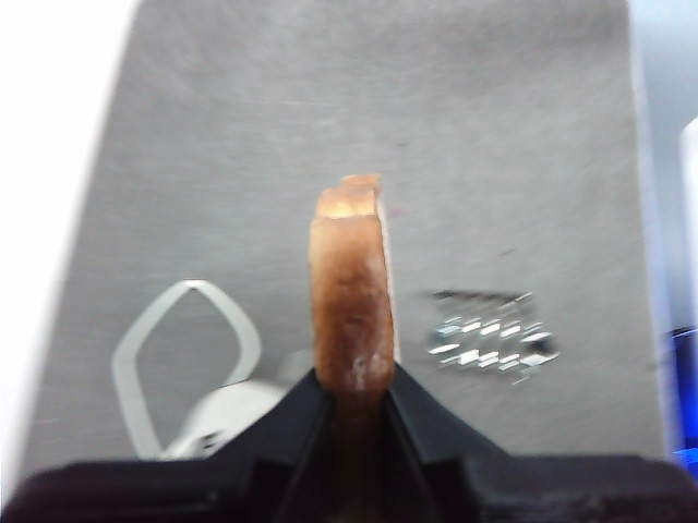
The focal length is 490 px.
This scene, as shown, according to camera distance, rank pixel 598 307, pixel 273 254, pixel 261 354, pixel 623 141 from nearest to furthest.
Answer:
1. pixel 598 307
2. pixel 623 141
3. pixel 261 354
4. pixel 273 254

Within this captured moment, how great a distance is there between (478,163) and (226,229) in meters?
0.33

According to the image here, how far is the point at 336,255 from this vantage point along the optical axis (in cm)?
10.1

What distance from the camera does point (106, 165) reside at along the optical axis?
75.8cm

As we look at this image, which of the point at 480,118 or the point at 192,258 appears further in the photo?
the point at 192,258

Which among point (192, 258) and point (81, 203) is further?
point (81, 203)

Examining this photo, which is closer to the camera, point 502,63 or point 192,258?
point 502,63

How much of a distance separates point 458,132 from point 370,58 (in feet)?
0.58

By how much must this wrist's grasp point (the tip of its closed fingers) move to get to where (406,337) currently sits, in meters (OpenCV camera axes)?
(0.052, 0.053, 0.389)

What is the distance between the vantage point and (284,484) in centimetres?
7.4

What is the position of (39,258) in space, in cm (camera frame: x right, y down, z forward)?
(-44.3, -0.5, 69.5)

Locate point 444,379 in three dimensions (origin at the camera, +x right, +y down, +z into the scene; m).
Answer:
(0.087, 0.117, 0.493)

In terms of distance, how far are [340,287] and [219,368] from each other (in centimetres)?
52.6

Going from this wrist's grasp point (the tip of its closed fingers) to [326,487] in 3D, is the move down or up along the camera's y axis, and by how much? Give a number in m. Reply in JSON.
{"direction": "down", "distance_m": 0.021}

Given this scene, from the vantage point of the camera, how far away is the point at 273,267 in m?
0.61

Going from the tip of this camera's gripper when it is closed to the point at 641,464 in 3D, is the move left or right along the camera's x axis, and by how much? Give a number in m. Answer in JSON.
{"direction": "right", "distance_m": 0.032}

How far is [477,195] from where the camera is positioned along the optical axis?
1.789 feet

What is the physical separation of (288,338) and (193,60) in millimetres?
482

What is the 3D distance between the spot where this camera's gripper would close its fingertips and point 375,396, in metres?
0.03

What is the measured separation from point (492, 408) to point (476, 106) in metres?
0.34

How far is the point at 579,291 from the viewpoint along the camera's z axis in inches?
18.66

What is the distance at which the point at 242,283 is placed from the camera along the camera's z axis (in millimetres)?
616

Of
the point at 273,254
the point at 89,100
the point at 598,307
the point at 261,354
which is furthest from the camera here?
the point at 89,100

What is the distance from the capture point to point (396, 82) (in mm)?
633

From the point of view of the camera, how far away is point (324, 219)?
0.11 m

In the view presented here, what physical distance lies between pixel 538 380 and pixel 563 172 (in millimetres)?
217

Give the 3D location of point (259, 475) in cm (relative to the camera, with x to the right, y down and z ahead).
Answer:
(-1.2, 2.6, 6.1)
